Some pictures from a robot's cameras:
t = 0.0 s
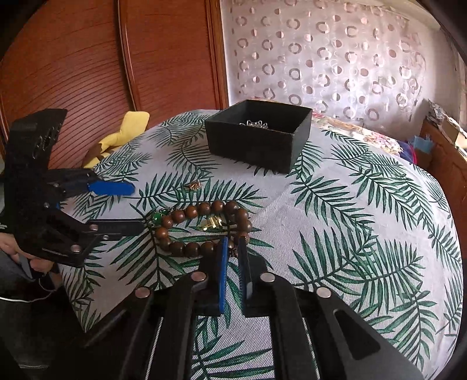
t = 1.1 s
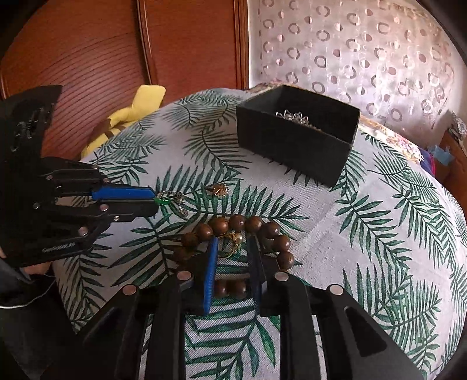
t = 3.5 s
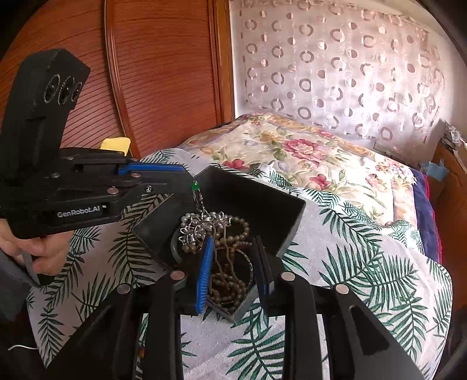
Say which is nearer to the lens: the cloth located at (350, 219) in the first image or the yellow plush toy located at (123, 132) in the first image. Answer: Pretty sure it's the cloth.
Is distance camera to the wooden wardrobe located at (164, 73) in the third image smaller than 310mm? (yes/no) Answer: no
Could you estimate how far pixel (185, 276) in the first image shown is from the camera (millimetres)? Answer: About 78mm from the camera.
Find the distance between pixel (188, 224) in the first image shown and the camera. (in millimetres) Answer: I'd estimate 176mm.
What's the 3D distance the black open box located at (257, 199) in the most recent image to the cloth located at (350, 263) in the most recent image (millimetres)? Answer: Roughly 137mm in a straight line.
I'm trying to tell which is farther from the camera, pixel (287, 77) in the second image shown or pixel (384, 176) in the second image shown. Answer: My answer is pixel (287, 77) in the second image shown.
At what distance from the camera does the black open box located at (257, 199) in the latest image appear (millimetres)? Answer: Close to 198mm.
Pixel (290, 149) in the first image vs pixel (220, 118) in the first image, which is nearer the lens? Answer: It's pixel (290, 149) in the first image.
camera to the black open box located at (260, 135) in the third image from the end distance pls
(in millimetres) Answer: Somewhere near 203mm.
